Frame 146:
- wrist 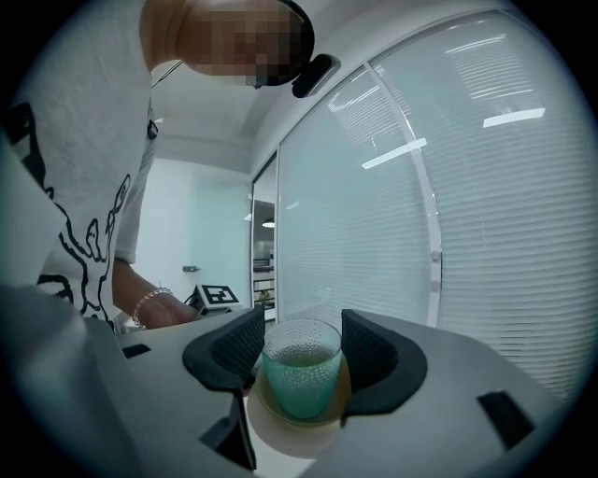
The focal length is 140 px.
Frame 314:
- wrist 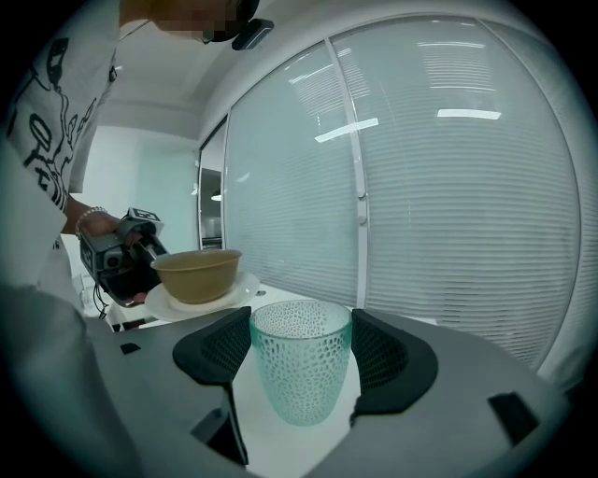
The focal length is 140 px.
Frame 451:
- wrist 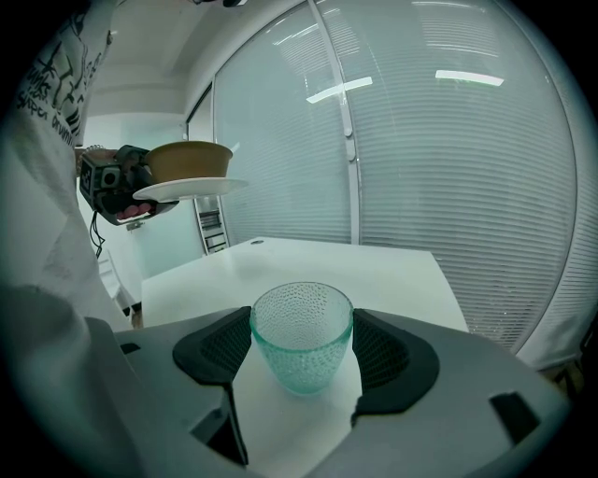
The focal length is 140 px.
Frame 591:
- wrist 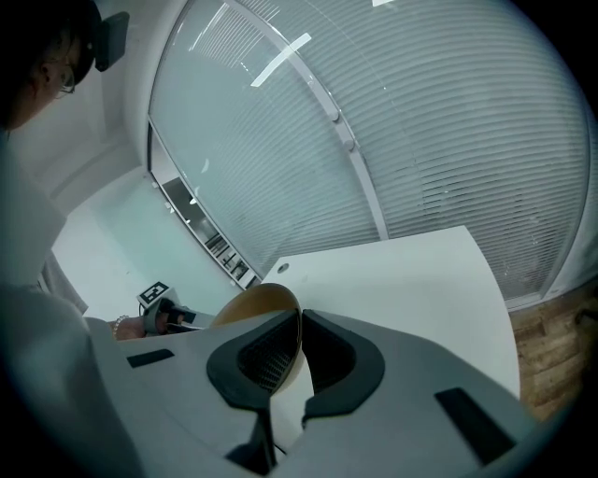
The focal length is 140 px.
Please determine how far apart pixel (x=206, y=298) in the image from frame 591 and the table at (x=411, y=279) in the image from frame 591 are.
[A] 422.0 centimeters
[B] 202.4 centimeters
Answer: [B] 202.4 centimeters
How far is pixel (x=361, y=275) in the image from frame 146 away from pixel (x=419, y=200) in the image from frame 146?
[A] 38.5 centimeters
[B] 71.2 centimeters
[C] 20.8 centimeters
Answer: [A] 38.5 centimeters
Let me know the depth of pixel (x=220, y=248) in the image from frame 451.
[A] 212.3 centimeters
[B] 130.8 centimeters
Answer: [A] 212.3 centimeters
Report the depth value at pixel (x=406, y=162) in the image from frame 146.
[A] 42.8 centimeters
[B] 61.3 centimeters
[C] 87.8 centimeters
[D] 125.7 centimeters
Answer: [A] 42.8 centimeters
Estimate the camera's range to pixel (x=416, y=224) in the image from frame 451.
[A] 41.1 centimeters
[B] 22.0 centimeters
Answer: [A] 41.1 centimeters
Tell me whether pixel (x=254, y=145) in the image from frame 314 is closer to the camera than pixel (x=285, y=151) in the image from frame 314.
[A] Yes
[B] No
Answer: [B] No
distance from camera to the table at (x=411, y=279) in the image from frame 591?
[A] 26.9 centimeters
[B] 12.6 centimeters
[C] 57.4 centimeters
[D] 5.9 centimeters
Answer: [A] 26.9 centimeters
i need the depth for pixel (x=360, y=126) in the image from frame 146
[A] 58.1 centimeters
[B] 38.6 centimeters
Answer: [A] 58.1 centimeters
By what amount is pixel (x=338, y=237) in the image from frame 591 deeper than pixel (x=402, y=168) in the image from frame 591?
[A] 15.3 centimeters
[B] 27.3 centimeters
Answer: [B] 27.3 centimeters
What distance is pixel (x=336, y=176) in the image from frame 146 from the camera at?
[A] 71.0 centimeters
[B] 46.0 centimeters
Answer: [A] 71.0 centimeters
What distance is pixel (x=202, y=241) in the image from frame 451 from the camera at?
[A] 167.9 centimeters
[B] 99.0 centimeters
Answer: [A] 167.9 centimeters
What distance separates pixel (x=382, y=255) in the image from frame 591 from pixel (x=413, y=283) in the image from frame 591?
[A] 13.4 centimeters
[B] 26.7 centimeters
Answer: [A] 13.4 centimeters
